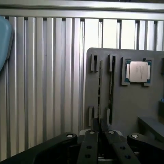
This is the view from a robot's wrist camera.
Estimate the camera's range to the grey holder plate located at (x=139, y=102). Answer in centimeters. It's roughly 28.4 centimeters from the lens.
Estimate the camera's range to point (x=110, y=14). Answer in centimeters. It's roughly 28.8 centimeters from the lens.
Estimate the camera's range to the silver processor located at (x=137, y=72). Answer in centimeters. It's roughly 26.9 centimeters from the lens.
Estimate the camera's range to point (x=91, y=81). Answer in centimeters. It's roughly 28.6 centimeters from the lens.
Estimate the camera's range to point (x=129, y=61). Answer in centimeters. It's roughly 27.1 centimeters from the lens.
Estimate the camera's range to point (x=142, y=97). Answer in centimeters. It's roughly 28.4 centimeters from the lens.
